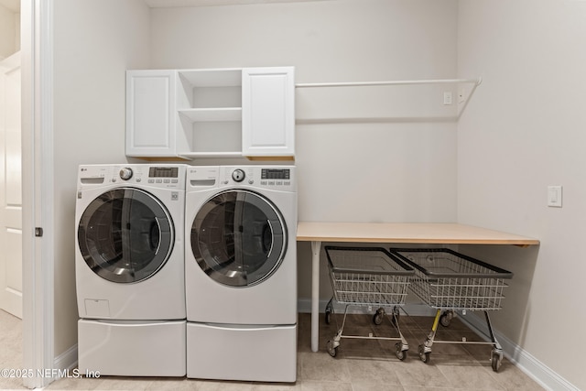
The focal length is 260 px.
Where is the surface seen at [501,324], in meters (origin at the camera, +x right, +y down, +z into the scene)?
(1.46, 0.90, 1.86)

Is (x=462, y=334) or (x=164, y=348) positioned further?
(x=462, y=334)

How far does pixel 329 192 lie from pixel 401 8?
1.78 meters

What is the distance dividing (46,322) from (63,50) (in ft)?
5.23

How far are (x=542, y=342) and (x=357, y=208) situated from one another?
143 cm

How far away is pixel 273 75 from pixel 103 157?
1.42 m

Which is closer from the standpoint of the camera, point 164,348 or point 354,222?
point 164,348

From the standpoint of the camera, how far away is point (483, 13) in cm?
202

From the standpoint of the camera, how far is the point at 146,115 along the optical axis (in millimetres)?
2195

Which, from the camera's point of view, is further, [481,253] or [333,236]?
[481,253]

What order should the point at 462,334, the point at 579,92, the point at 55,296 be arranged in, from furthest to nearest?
the point at 462,334
the point at 55,296
the point at 579,92

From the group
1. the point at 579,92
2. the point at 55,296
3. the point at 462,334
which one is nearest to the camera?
the point at 579,92

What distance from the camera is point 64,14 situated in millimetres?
1612

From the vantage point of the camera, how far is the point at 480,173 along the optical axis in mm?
2078

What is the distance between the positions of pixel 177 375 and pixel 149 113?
192 centimetres

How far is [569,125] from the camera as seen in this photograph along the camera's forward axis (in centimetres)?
136

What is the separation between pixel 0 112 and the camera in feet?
7.42

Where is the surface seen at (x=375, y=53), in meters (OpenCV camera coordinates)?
(0.76, -1.29, 2.42)

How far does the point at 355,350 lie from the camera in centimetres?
186

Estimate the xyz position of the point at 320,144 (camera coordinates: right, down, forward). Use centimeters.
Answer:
(26, -47, 244)

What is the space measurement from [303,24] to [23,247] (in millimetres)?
2648

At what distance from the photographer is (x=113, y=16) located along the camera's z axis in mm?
2043

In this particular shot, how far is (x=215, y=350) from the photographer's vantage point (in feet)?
5.07
